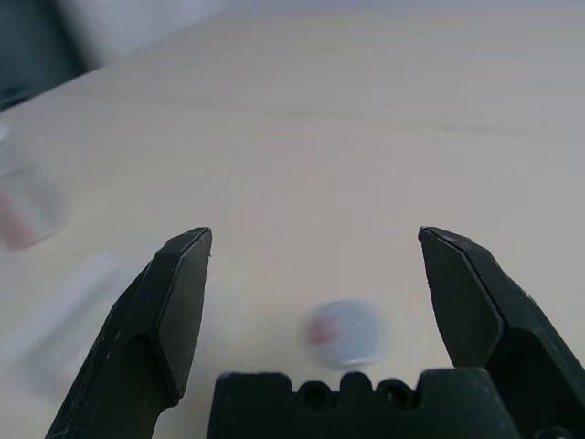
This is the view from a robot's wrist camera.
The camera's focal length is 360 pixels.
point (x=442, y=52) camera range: 70.0 cm
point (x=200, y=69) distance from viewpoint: 89.3 cm
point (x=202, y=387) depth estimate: 25.5 cm
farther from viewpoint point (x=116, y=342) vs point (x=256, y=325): point (x=256, y=325)
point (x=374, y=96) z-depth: 59.1 cm
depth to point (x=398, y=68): 67.3 cm
